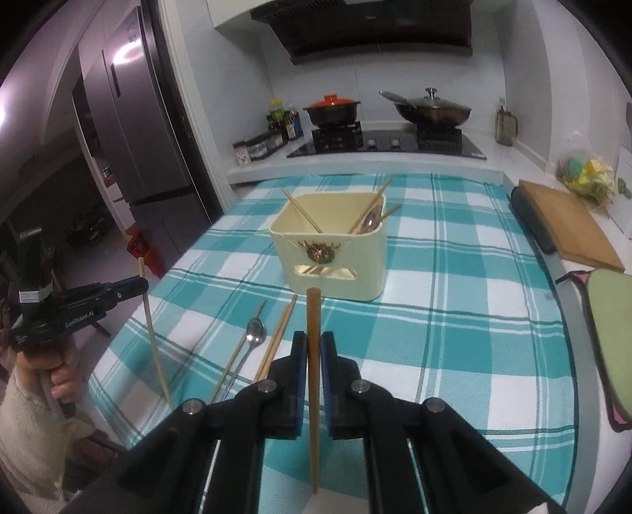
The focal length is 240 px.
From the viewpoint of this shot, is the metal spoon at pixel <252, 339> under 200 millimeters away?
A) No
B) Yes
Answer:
A
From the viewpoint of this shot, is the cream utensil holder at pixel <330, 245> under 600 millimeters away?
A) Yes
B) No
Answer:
A
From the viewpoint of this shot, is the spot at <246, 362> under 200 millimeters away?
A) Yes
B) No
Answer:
B
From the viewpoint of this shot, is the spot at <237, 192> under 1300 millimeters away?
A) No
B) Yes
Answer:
B
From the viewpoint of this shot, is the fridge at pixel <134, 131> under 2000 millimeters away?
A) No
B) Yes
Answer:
B
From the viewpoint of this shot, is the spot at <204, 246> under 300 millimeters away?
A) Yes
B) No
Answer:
B
